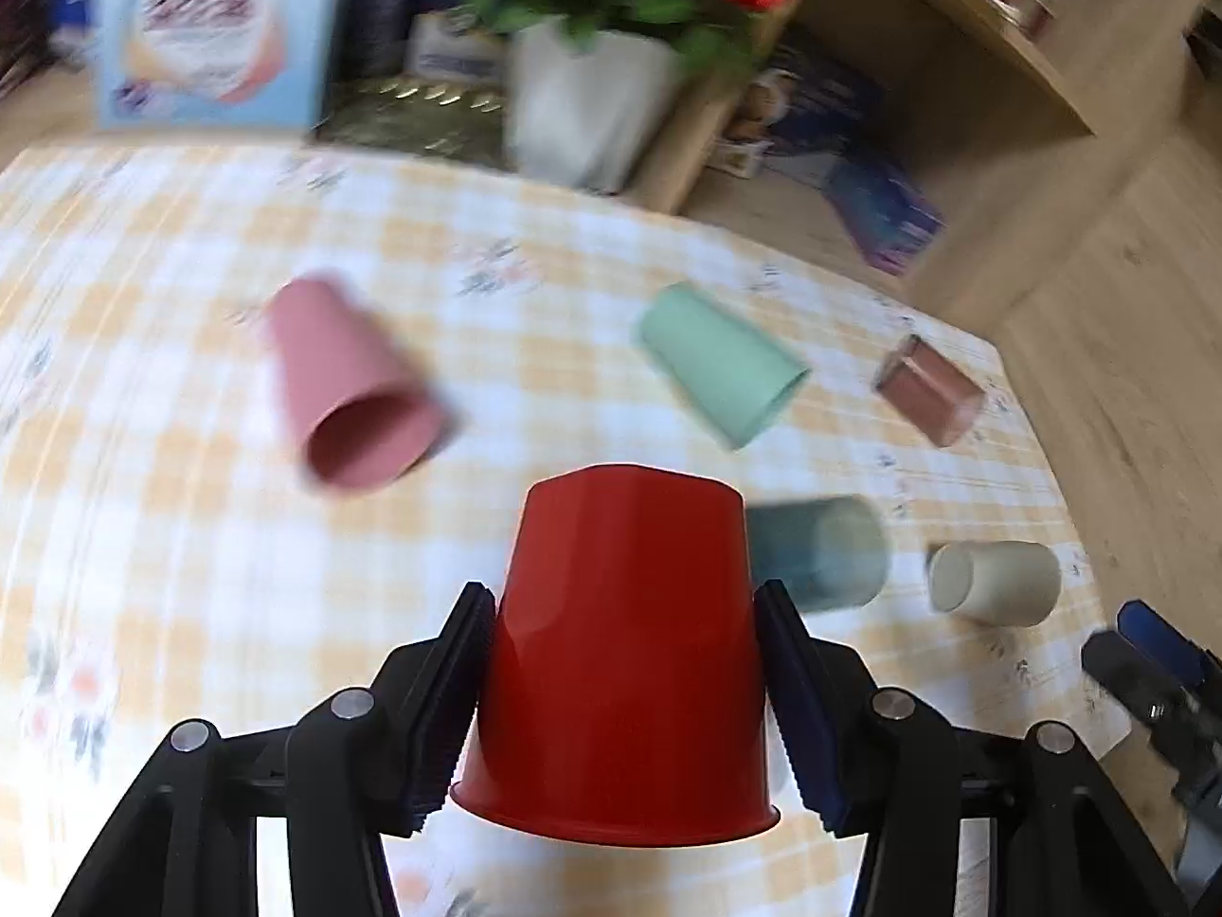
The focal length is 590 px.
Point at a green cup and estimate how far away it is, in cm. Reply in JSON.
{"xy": [732, 373], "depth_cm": 35.2}
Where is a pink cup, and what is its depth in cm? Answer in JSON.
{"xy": [365, 416], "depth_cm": 28.6}
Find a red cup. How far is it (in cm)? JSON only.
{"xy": [622, 690], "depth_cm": 8.6}
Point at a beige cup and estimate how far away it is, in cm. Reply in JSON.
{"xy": [991, 583], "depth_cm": 34.6}
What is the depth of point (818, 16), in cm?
63.6
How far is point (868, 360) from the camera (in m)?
0.535
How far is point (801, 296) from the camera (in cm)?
55.1
